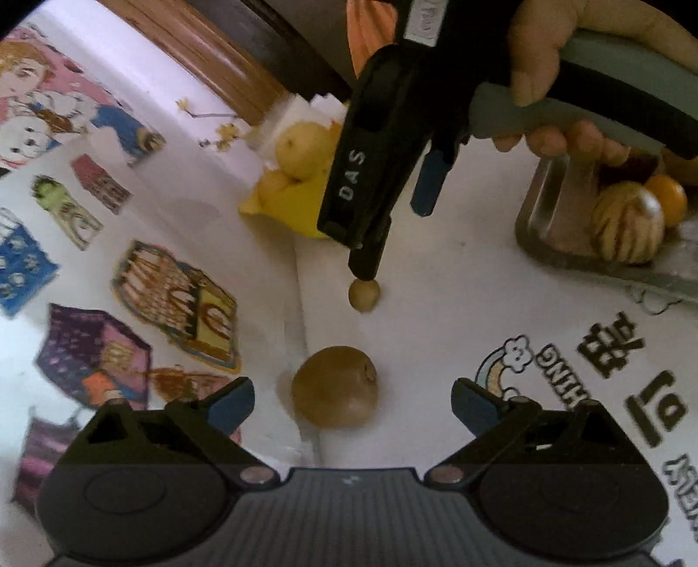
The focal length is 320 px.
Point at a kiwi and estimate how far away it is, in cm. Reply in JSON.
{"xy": [335, 384], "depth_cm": 20.6}
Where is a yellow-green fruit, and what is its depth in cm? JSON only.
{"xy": [304, 148], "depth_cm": 25.7}
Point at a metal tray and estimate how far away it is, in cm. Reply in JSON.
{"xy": [553, 219], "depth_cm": 19.9}
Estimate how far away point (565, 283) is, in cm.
17.2
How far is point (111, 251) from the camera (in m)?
0.171
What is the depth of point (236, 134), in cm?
33.3
